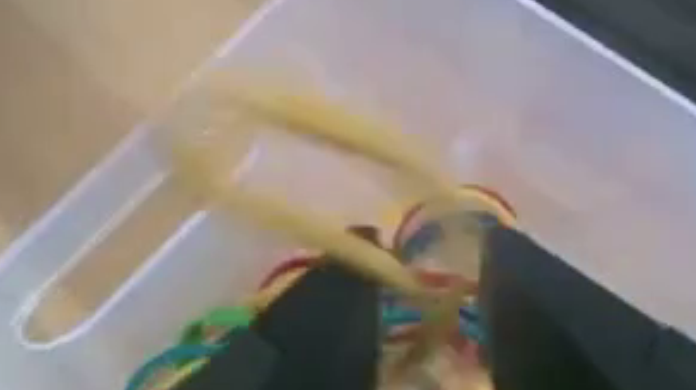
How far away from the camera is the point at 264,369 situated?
6.7 centimetres

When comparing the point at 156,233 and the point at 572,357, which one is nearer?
the point at 572,357

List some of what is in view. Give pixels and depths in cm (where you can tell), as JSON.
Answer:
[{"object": "blurred yellow band", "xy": [292, 180]}, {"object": "bin", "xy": [678, 240], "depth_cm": 18.6}]

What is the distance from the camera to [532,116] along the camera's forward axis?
0.203m

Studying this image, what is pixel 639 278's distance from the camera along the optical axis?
0.184m

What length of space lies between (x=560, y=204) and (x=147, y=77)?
0.403 feet

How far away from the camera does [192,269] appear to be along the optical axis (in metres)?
0.200

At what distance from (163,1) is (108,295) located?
0.092m

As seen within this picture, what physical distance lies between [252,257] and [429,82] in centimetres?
6.7

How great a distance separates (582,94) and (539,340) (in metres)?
0.133

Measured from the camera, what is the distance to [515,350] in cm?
9.3

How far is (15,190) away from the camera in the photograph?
0.220 metres

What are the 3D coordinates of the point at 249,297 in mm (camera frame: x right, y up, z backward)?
(-25, -25, -198)

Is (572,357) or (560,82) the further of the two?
(560,82)

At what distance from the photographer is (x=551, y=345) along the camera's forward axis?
8.1cm

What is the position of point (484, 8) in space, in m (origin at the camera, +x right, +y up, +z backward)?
(0.038, 0.053, -0.215)

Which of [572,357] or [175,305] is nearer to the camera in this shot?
[572,357]

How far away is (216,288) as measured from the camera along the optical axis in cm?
19.9
